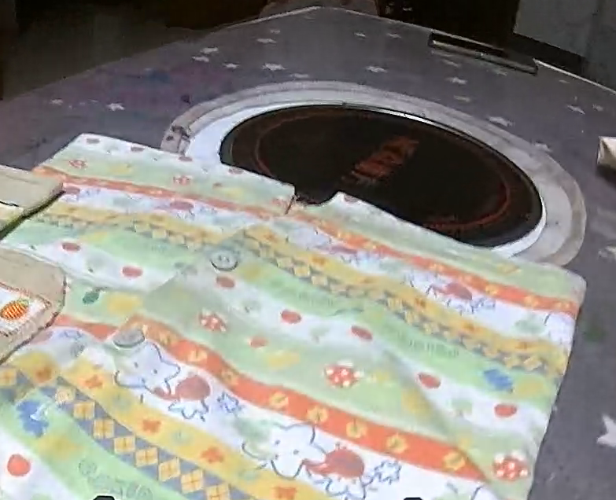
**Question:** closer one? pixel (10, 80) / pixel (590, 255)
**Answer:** pixel (590, 255)

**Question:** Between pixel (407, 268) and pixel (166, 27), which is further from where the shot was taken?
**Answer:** pixel (166, 27)

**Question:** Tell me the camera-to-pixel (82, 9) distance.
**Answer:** 423.4 centimeters

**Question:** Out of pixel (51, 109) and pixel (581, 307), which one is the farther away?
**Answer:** pixel (51, 109)

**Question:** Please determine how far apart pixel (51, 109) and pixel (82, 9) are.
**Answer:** 449.5 centimeters

